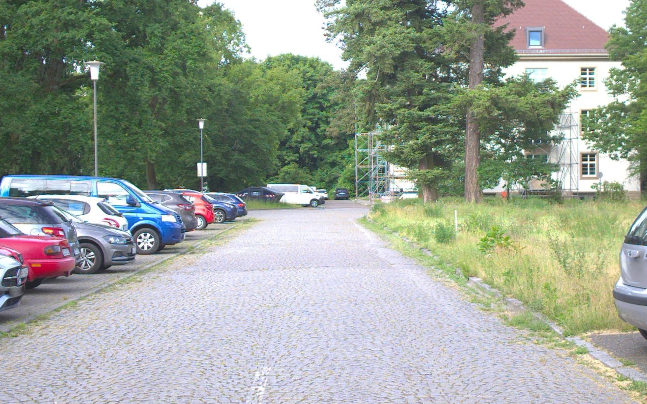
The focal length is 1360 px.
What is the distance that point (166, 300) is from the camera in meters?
19.1

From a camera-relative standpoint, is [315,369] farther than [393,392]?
Yes

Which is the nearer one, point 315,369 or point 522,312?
point 315,369

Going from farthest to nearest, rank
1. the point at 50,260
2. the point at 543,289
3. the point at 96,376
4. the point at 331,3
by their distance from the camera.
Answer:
the point at 331,3
the point at 50,260
the point at 543,289
the point at 96,376

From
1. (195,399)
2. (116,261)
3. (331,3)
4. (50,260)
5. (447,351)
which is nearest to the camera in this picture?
(195,399)

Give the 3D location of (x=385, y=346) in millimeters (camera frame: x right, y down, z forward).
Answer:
(592, 1381, 13062)

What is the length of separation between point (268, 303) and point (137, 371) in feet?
21.6

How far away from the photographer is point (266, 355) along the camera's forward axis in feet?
40.2

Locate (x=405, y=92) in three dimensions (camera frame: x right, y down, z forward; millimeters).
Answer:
(4600, -6098, 76350)

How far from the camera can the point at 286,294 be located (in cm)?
1937

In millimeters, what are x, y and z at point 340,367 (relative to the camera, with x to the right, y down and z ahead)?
(143, 1391, 11489)

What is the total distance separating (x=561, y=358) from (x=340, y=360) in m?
2.08

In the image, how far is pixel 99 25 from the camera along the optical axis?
79247 mm

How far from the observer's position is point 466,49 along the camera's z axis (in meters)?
77.4

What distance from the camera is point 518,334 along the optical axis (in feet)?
47.4

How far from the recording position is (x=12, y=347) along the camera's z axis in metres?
14.1

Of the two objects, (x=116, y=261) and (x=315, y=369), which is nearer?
(x=315, y=369)

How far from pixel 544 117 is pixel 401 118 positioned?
7.87m

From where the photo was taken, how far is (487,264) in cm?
2301

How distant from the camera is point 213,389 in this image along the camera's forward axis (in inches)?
411

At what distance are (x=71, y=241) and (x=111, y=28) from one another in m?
59.8

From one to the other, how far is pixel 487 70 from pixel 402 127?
5.62m

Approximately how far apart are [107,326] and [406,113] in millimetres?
61092
